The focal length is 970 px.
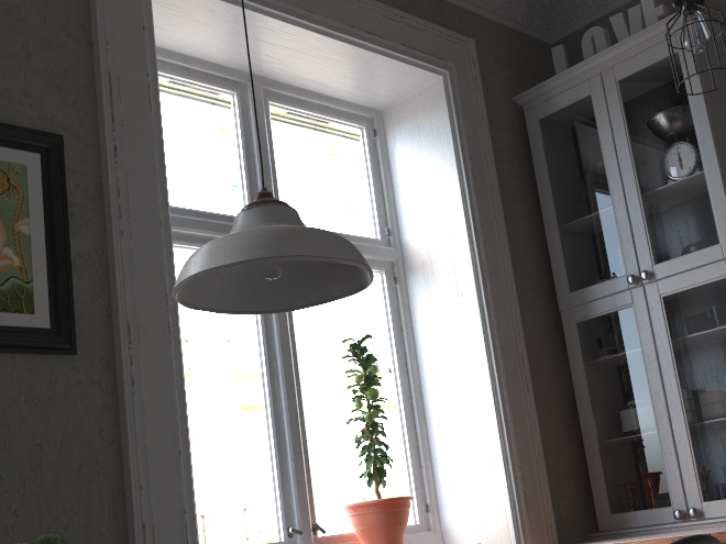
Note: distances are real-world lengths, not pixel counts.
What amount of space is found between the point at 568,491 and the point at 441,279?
98cm

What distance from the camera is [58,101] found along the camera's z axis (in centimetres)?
275

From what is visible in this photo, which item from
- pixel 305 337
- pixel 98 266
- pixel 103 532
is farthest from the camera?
pixel 305 337

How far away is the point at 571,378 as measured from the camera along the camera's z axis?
4.03 meters

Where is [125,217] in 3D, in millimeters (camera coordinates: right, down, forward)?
(-662, -152, 2758)

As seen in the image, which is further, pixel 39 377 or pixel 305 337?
pixel 305 337

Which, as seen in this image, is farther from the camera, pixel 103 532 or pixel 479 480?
pixel 479 480

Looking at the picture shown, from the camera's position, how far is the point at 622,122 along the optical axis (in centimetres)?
386

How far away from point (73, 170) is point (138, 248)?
27cm

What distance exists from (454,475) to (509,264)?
87 centimetres

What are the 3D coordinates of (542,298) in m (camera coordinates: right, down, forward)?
(0.75, 0.11, 4.05)

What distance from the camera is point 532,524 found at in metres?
3.56

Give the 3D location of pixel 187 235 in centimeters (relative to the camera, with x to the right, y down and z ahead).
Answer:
(-61, -12, 341)

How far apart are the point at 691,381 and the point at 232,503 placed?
184 inches

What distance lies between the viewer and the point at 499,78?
14.1ft

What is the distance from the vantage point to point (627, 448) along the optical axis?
12.2ft

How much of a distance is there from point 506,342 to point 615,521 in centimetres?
81

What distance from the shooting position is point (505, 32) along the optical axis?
4.43 metres

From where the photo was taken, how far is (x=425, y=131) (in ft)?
13.3

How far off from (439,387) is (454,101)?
1159mm

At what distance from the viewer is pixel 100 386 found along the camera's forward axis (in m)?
2.58

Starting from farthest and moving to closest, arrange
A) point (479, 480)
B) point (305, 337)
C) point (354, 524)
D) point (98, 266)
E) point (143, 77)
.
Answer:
point (305, 337)
point (479, 480)
point (354, 524)
point (143, 77)
point (98, 266)
